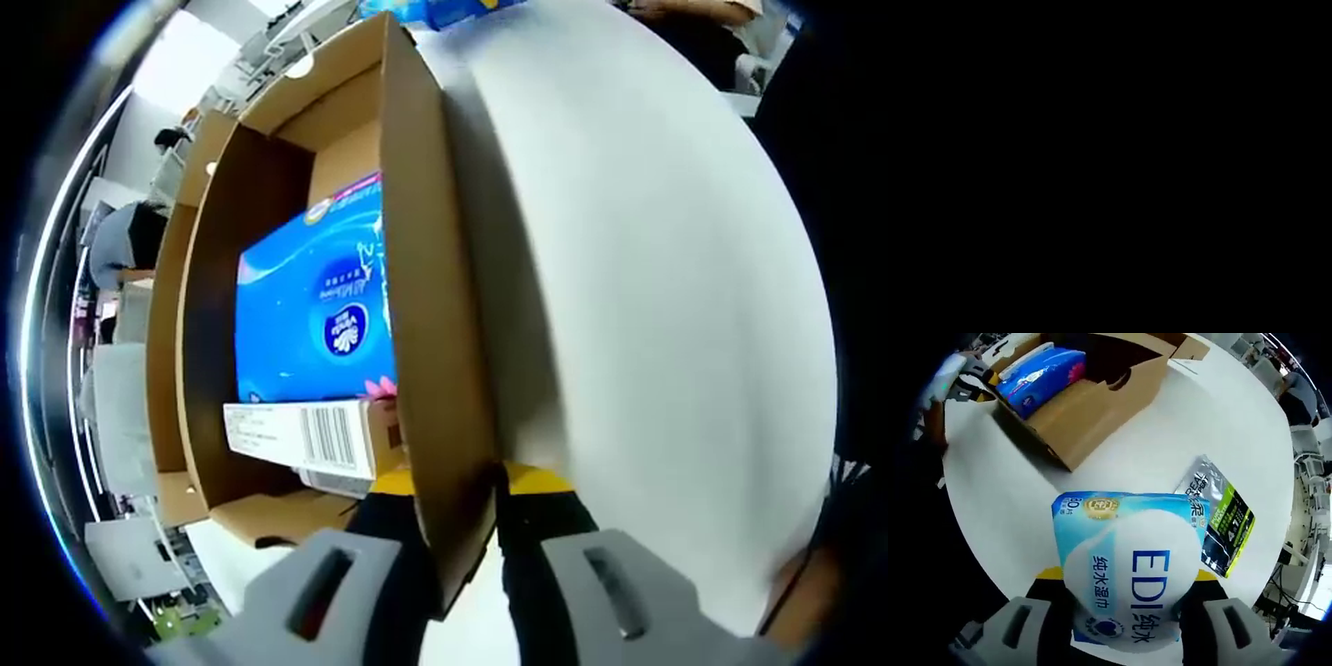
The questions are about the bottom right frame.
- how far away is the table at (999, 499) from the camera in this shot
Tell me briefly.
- The depth at the table at (999, 499) is 16.0 cm.
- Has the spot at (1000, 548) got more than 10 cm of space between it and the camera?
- yep
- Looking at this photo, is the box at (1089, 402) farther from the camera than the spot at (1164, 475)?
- nope
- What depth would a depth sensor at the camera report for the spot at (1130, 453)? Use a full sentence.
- The distance between the camera and the spot at (1130, 453) comes out to 17.2 cm.
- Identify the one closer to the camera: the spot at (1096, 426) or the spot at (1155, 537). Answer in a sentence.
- Between the spot at (1096, 426) and the spot at (1155, 537), the one more in the foreground is the spot at (1155, 537).
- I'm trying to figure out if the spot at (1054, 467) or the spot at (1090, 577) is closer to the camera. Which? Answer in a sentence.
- Looking at the spot at (1054, 467) and the spot at (1090, 577), what sits nearer the lens is the spot at (1090, 577).
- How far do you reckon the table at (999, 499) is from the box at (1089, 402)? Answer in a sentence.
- A string stretched from the table at (999, 499) to the box at (1089, 402) would measure 18.1 cm.
